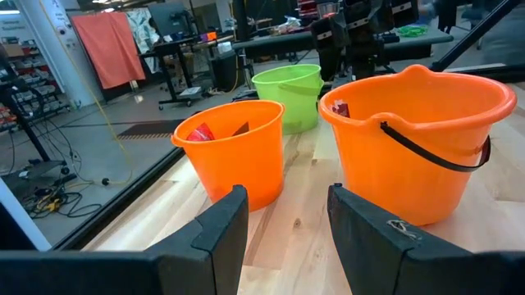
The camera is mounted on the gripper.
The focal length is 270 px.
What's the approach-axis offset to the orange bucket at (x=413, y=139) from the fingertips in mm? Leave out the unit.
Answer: 100
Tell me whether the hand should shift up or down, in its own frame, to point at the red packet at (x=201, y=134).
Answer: down
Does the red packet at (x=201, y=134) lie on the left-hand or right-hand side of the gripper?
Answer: left
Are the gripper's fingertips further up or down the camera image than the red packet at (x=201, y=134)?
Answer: down
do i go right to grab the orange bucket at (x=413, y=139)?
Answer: yes
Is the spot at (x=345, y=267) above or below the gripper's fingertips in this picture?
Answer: below
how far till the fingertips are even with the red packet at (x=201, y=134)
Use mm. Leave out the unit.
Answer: 275
